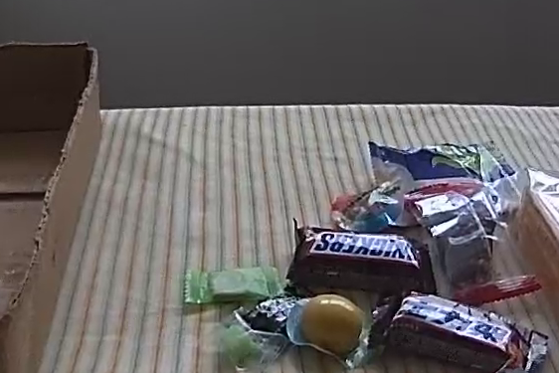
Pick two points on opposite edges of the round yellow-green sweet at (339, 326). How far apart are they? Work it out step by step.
Physical size ≈ 2.9 cm
Endpoints: (302, 312), (361, 335)
Apparent size = sqrt((361 - 302)^2 + (335 - 312)^2) = 63 px
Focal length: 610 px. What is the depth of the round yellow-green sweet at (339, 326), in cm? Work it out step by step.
Distance = focal length * physical size / apparent size = 610 * 2.9 / 63 = 28.1 cm
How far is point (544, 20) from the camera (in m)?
0.838
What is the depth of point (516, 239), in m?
0.326
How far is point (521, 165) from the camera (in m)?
0.387
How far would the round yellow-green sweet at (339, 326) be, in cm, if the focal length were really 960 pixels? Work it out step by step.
Distance = focal length * physical size / apparent size = 960 * 2.9 / 63 = 44.2 cm
